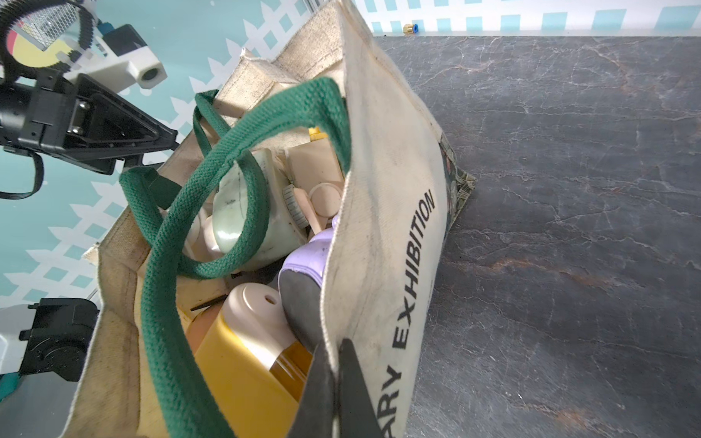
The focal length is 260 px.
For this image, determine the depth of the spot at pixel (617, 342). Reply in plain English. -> Close to 0.205 meters.
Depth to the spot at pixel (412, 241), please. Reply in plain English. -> About 0.128 meters from the camera.
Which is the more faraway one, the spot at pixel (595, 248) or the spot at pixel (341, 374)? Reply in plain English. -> The spot at pixel (595, 248) is farther.
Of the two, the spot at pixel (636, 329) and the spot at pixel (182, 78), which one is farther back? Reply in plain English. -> I'd go with the spot at pixel (182, 78).
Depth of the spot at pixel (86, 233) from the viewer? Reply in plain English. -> Maybe 0.561 meters.
